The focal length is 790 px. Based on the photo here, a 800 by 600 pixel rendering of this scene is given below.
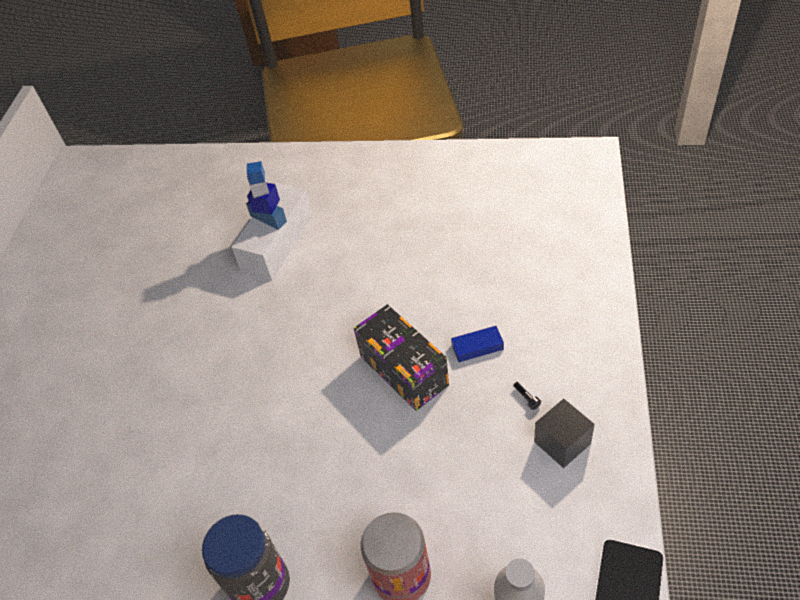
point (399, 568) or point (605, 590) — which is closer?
point (399, 568)

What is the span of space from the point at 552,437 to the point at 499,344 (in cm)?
19.0

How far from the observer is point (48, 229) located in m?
1.456

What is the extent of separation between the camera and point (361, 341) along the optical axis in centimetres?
115.3

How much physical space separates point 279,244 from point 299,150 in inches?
11.27

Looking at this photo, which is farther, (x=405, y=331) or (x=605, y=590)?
(x=405, y=331)

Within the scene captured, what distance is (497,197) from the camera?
138.9 centimetres

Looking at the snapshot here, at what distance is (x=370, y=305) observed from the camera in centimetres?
126.5

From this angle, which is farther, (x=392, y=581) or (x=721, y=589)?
(x=721, y=589)

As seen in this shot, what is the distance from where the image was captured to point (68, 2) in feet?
10.646

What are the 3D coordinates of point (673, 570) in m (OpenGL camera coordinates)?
(0.544, -0.538, -1.574)

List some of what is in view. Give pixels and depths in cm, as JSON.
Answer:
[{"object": "block", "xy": [265, 200], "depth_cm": 126.0}, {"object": "cube", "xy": [255, 172], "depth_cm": 122.4}]

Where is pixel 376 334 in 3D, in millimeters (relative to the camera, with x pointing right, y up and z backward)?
(-34, -49, -1134)

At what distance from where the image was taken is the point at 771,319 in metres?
1.923

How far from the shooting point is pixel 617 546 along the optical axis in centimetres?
97.5

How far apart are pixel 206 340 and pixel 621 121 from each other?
165.6 cm

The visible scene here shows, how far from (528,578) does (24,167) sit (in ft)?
3.939

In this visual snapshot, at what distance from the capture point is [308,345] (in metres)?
1.228
